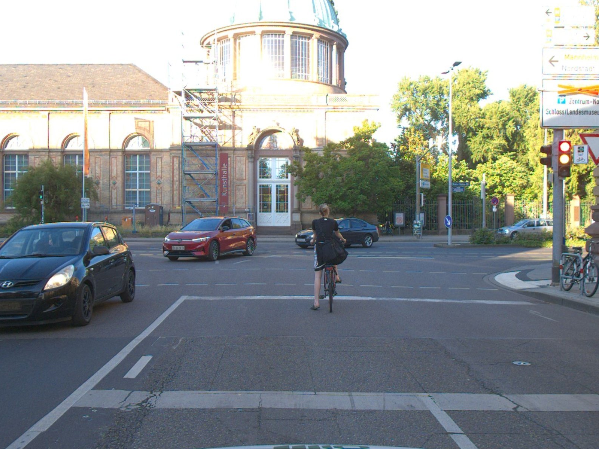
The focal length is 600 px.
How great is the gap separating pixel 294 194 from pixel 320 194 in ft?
15.3

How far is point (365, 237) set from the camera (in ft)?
99.9

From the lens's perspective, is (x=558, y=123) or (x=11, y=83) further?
(x=11, y=83)

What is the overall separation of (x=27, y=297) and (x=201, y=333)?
2515mm

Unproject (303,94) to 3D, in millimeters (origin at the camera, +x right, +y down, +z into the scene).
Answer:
(314, -10241, 49906)

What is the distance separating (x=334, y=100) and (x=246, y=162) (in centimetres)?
840

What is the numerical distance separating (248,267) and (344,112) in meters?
30.9

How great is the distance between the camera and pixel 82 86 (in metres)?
51.4

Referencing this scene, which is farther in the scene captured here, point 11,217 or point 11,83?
point 11,83

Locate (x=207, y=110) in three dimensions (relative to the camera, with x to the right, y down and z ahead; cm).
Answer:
(-718, -853, 4724)

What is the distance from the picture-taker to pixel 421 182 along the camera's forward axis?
140 feet

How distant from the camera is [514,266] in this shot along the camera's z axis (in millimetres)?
19581

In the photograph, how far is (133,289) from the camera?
11455 millimetres

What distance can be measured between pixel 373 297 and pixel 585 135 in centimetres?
670

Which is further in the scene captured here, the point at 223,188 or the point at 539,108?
the point at 223,188

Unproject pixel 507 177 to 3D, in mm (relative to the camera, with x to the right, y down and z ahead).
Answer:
(20924, -4560, 61247)

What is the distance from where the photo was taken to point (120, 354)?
6789mm

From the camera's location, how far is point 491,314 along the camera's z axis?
1014cm

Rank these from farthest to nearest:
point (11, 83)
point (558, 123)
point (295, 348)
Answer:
point (11, 83) → point (558, 123) → point (295, 348)

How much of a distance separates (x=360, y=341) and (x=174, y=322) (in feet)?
9.63

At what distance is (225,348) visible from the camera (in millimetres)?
7252

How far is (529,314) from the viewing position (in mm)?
10287

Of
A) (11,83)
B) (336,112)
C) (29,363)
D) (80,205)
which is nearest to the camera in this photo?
(29,363)
